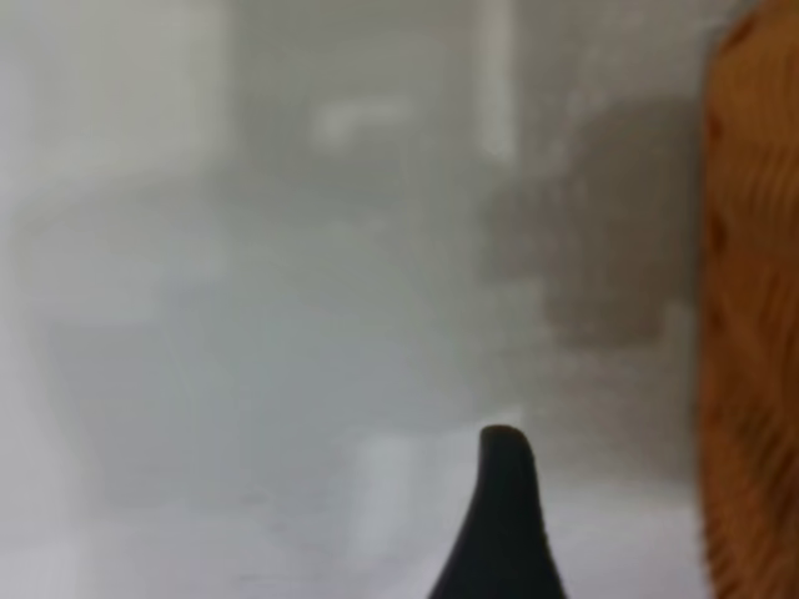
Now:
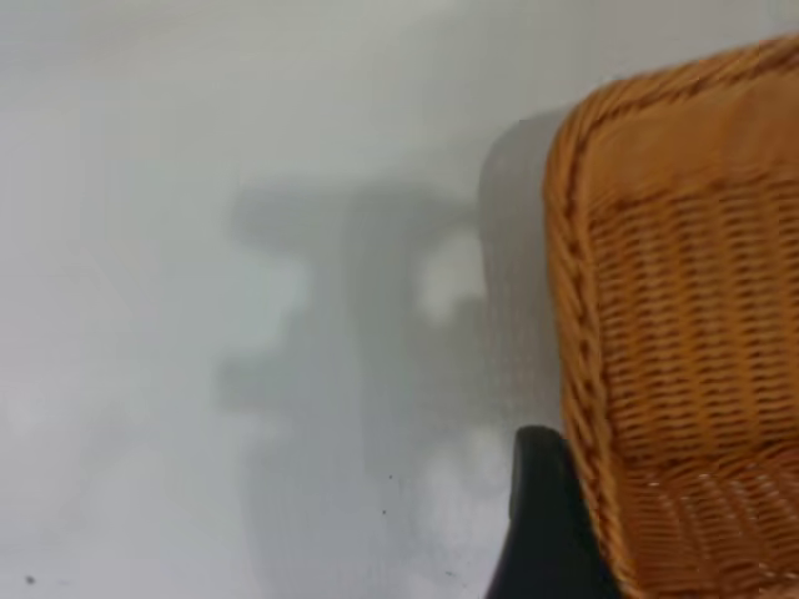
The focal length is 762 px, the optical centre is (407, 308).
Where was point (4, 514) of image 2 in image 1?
out of view
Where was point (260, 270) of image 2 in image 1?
out of view
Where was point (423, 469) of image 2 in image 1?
[316, 488]
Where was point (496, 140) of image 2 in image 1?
out of view
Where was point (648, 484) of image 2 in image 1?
on the gripper
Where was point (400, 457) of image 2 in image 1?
[272, 468]
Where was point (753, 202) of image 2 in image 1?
out of view
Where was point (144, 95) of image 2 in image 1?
out of view
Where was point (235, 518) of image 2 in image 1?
out of view
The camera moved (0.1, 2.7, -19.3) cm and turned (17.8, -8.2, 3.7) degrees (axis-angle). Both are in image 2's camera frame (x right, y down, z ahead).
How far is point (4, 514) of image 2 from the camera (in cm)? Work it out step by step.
Match in image 1: out of view, so can't triangulate
Estimated depth: about 35.6 cm
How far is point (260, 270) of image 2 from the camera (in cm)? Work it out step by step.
Match in image 1: out of view, so can't triangulate
Estimated depth: about 35.7 cm
